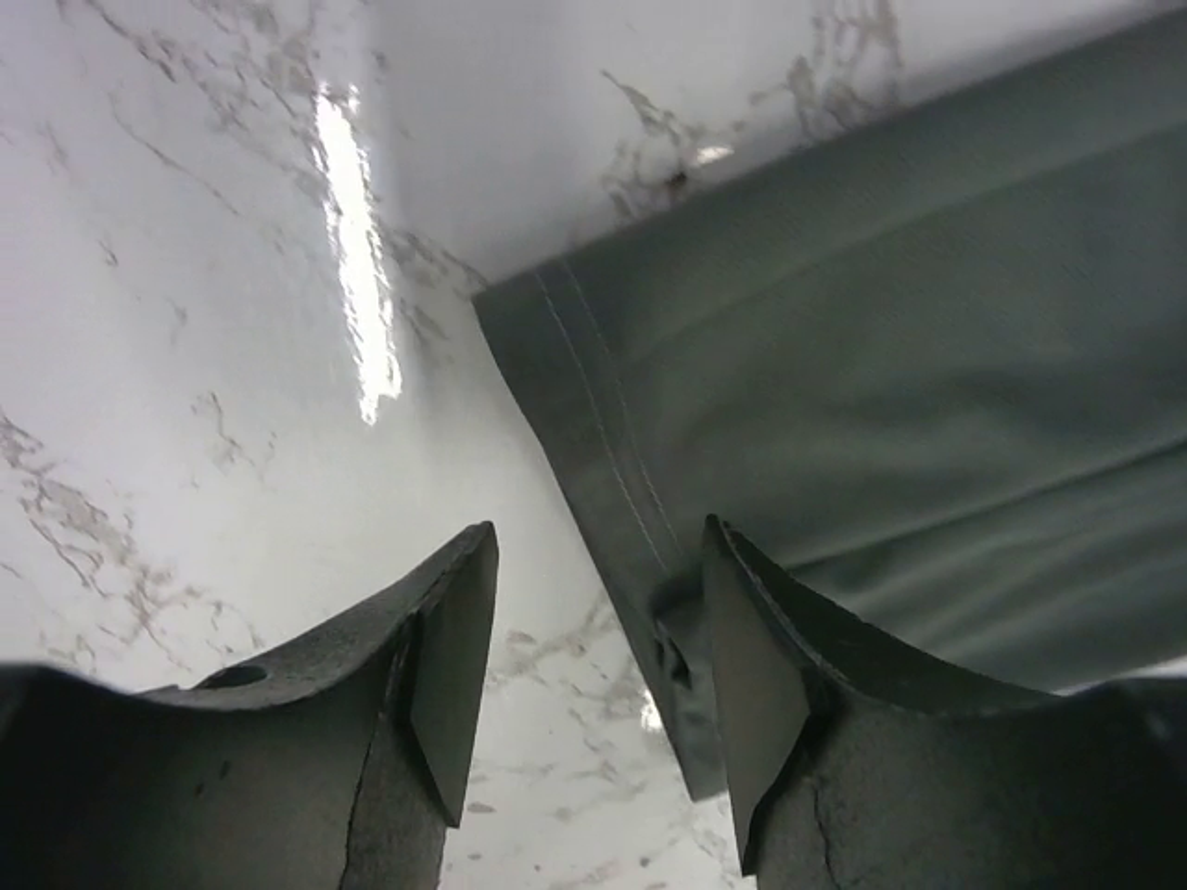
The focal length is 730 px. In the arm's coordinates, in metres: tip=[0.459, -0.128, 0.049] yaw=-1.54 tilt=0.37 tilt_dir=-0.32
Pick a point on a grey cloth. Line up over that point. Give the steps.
Grey cloth: at (896, 353)
Spot straight below the gripper: (581, 463)
Gap right in the image ~ 0.075 m
Gap up in the image ~ 0.024 m
Image right, in the arm's axes = (cos(yaw), sin(yaw)) = (cos(-1.54), sin(-1.54)) = (0.031, -1.000)
Image up, in the arm's axes = (-sin(yaw), cos(yaw)) = (1.000, 0.031)
Move = gap right * image right + gap up * image up = 0.075 * (0.031, -1.000) + 0.024 * (1.000, 0.031) = (0.026, -0.074) m
Goal = tip + move = (0.459, -0.128) + (0.026, -0.074) = (0.485, -0.202) m
Length of the move = sqrt(0.026**2 + (-0.074)**2) = 0.078 m
Lined up before moving (within 0.02 m)? 0.078 >= 0.02, so no
